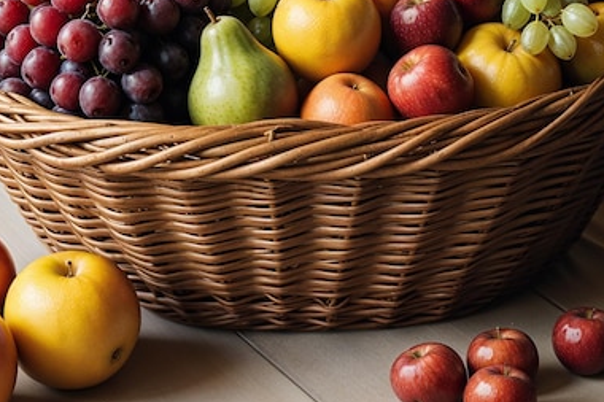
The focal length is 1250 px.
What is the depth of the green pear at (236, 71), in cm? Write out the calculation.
Opposite edges: (188, 91), (298, 91)
Real span: about 7.5 cm
Apparent span = 298 - 188 = 110 px
Depth = focal length * real span / apparent span = 1250 * 7.5 / 110 = 85.2 cm
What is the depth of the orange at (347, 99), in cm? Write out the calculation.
Opposite edges: (300, 111), (394, 111)
Real span: about 6.4 cm
Apparent span = 394 - 300 = 94 px
Depth = focal length * real span / apparent span = 1250 * 6.4 / 94 = 85.1 cm
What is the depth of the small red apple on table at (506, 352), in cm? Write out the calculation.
Opposite edges: (466, 354), (538, 354)
Real span: about 4.7 cm
Apparent span = 538 - 466 = 72 px
Depth = focal length * real span / apparent span = 1250 * 4.7 / 72 = 81.6 cm
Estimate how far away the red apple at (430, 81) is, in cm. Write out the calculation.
Opposite edges: (386, 84), (473, 84)
Real span: about 5.9 cm
Apparent span = 473 - 386 = 87 px
Depth = focal length * real span / apparent span = 1250 * 5.9 / 87 = 84.8 cm
